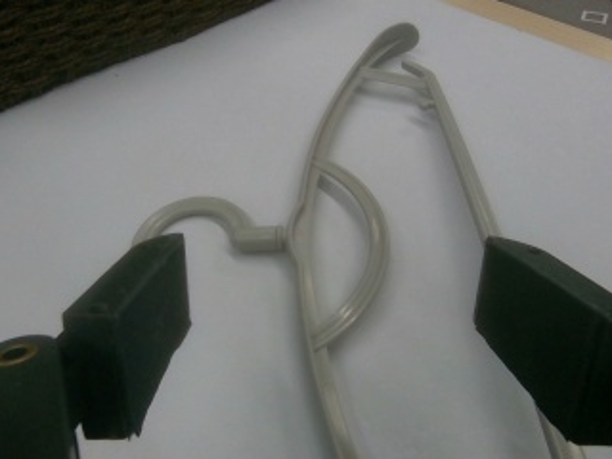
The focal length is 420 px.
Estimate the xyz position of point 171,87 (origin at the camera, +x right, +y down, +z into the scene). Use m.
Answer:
(-0.105, -0.111, 0.321)

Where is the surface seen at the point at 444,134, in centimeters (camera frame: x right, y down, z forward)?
(9.4, -6.4, 28.3)

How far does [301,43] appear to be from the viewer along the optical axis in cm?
36.6

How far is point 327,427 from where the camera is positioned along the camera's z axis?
0.169m

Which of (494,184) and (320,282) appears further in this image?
(494,184)

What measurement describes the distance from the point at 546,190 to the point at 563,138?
0.187ft

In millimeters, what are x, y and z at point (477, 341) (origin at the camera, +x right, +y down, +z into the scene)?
(79, 52, 194)

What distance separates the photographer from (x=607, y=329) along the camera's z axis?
0.067 m

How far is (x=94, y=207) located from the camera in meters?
0.242

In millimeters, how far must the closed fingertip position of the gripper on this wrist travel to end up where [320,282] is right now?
102

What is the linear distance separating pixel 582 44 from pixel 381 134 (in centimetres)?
26.9

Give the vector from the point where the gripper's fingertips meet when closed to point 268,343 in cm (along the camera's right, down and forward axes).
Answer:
(-2.3, 4.6, 7.9)

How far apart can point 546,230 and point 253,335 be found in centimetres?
17.2

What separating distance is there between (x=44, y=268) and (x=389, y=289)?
0.180m

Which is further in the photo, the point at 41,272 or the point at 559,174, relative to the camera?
the point at 559,174

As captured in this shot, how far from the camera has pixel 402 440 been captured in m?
0.167

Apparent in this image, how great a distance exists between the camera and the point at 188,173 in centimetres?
26.1

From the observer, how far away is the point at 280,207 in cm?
24.5

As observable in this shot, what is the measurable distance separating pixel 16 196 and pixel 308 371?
0.676 ft

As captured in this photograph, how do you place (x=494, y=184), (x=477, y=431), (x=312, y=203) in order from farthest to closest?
(x=494, y=184) → (x=312, y=203) → (x=477, y=431)

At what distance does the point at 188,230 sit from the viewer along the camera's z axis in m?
0.232

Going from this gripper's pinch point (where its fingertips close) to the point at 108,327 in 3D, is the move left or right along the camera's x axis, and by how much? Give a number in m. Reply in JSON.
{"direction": "left", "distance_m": 0.037}

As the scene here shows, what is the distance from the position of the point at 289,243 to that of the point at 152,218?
0.083 metres

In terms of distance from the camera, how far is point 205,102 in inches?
12.15

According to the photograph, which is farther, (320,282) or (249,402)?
(320,282)

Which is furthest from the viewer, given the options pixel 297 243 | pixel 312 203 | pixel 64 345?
pixel 312 203

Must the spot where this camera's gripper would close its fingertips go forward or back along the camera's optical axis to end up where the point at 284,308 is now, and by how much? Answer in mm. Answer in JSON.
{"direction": "forward", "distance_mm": 90}
